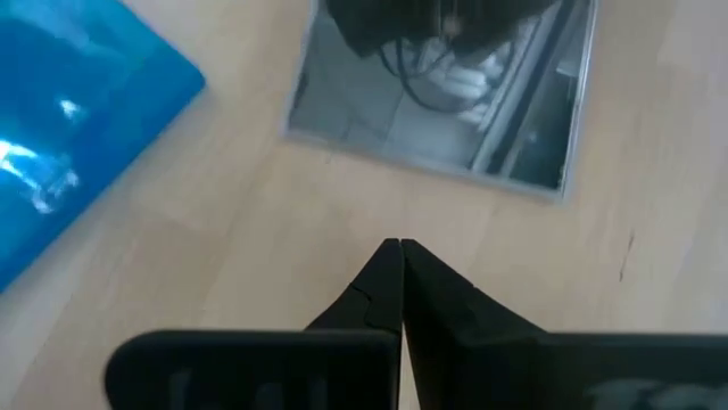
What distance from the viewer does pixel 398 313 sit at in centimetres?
6.8

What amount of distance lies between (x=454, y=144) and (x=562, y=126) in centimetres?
5.2

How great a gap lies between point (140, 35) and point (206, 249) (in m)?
0.087

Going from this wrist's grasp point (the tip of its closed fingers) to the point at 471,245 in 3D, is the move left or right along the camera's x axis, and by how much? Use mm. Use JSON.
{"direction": "right", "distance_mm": 35}

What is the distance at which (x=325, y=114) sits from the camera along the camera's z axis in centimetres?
15.4

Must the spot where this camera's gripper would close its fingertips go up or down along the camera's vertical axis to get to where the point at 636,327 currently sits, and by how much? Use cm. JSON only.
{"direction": "down", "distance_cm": 3.6}

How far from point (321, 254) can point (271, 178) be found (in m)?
0.037

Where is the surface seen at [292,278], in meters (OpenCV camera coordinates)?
(-0.028, 0.030, 0.146)

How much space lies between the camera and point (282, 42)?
0.508 feet

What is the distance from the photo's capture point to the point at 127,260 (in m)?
0.140

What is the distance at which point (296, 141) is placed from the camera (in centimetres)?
15.1

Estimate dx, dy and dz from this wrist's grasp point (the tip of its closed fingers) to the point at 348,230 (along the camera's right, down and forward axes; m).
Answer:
(-0.016, -0.007, 0.041)

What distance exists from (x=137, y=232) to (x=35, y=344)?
5.2 cm

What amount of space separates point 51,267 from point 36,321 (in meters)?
0.020

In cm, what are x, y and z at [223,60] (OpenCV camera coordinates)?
(-5.8, -5.9, 15.1)

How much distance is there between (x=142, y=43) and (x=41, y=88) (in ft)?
0.129

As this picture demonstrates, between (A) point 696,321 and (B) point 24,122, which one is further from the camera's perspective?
(A) point 696,321

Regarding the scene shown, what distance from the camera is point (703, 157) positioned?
0.564 feet

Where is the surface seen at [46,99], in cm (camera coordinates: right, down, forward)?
(-11.7, -3.8, 13.5)

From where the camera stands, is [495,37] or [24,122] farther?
[495,37]

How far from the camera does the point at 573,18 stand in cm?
17.1

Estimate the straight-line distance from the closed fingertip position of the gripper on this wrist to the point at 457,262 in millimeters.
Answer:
54

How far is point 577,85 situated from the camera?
6.61 inches

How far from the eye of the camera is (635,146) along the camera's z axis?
169 millimetres
